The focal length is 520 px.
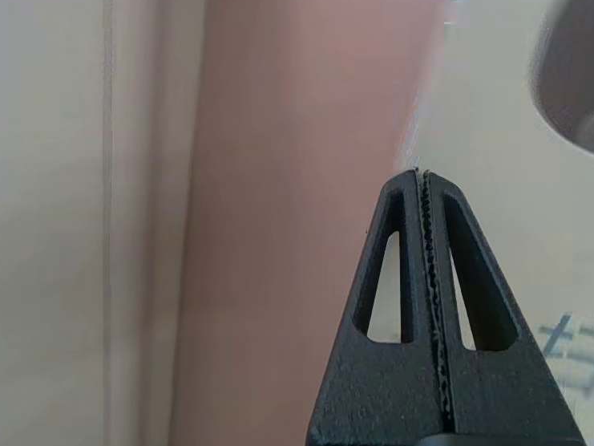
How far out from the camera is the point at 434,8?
0.991 ft

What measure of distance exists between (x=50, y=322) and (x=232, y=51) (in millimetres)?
286

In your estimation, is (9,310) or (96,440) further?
(96,440)

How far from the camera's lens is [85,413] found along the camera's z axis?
1.826ft

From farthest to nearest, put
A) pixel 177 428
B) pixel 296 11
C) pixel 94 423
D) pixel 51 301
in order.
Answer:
pixel 177 428, pixel 94 423, pixel 51 301, pixel 296 11

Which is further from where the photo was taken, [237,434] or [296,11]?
[237,434]

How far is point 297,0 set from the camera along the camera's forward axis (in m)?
0.389

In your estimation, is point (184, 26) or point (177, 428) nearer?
point (184, 26)

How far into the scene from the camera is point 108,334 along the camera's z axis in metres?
0.532

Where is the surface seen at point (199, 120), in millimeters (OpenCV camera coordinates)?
(-98, -105, 549)

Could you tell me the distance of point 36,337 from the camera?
0.484 meters

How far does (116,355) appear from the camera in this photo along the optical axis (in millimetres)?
557

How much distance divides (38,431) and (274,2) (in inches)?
17.77

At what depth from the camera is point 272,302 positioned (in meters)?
0.505

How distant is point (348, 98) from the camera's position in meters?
0.372

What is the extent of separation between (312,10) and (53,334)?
35.8 cm

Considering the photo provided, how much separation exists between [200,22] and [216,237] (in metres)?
0.212

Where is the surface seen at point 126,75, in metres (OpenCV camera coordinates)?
(-0.137, -0.120, 0.441)

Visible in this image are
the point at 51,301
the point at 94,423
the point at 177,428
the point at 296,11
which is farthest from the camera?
the point at 177,428

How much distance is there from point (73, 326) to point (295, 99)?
288 mm

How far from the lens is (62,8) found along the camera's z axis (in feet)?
1.253

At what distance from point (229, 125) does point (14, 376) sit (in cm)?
28.9

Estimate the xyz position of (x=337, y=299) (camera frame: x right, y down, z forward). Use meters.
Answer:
(0.035, 0.063, 0.430)
